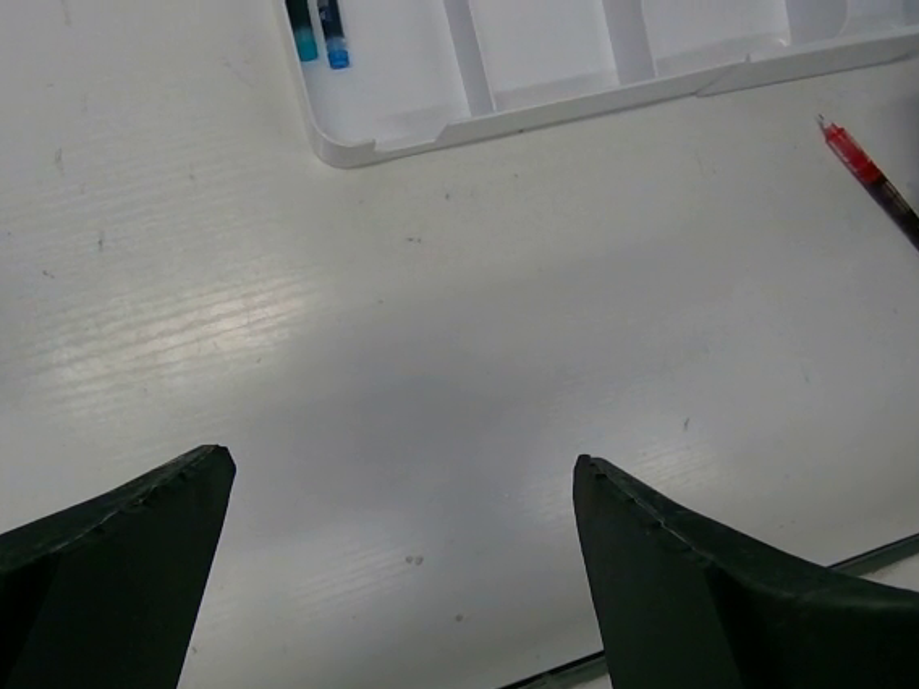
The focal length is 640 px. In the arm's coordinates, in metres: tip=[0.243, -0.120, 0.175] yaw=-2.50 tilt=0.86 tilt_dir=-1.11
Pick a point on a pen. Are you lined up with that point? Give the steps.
Pen: pixel (842, 144)
Spot straight below the gripper: (345, 413)
Error right in the image ≈ 0.269 m
Error up in the image ≈ 0.146 m
Image right, in the arm's axes = (cos(yaw), sin(yaw)) = (cos(-2.50), sin(-2.50)) = (-0.801, -0.598)
Image up, in the arm's axes = (-sin(yaw), cos(yaw)) = (0.598, -0.801)
Move = error right × image right + error up × image up = 0.269 × (-0.801, -0.598) + 0.146 × (0.598, -0.801) = (-0.128, -0.278) m
New position = tip + move = (0.243, -0.120) + (-0.128, -0.278) = (0.115, -0.398) m
Distance to move = √((-0.128)² + (-0.278)²) = 0.306 m
Lined up (within 0.02 m)? 0.306 ≥ 0.02, so no
